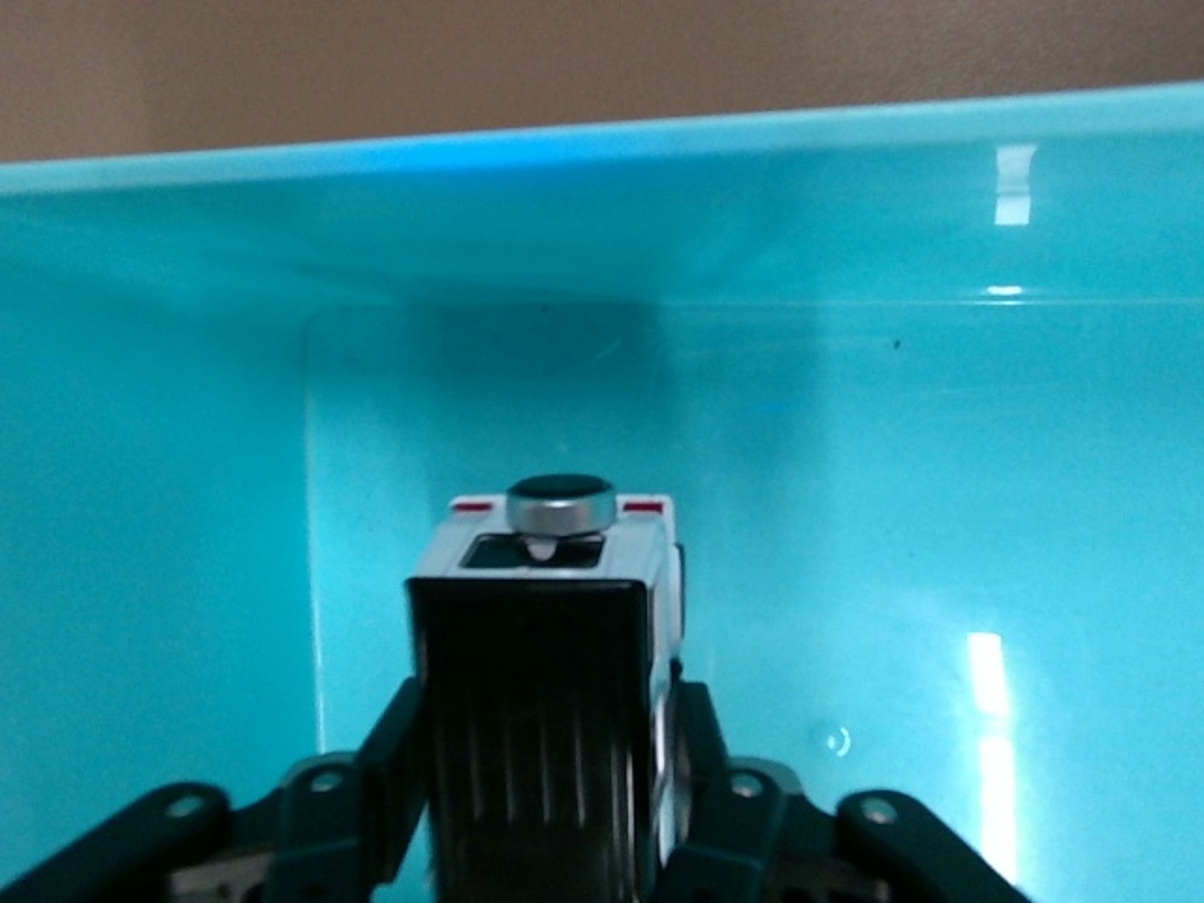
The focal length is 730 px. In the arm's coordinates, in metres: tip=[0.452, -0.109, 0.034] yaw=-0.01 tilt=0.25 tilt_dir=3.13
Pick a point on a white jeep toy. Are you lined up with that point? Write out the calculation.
White jeep toy: pixel (544, 604)
Going straight down, the gripper lands at: (558, 719)
Gap right in the picture ≈ 0.010 m
Gap up in the picture ≈ 0.039 m
Picture right, in the arm's axes = (cos(yaw), sin(yaw)) = (cos(-0.01), sin(-0.01)) = (1.000, -0.010)
Picture up, in the arm's axes = (-sin(yaw), cos(yaw)) = (0.010, 1.000)
Move = gap right * picture right + gap up * picture up = 0.010 * (1.000, -0.010) + 0.039 * (0.010, 1.000) = (0.010, 0.039) m
Goal = tip + move = (0.452, -0.109) + (0.010, 0.039) = (0.462, -0.070) m
Distance to move = sqrt(0.010^2 + 0.039^2) = 0.040 m
Lined up (within 0.02 m)? 0.040 >= 0.02, so no
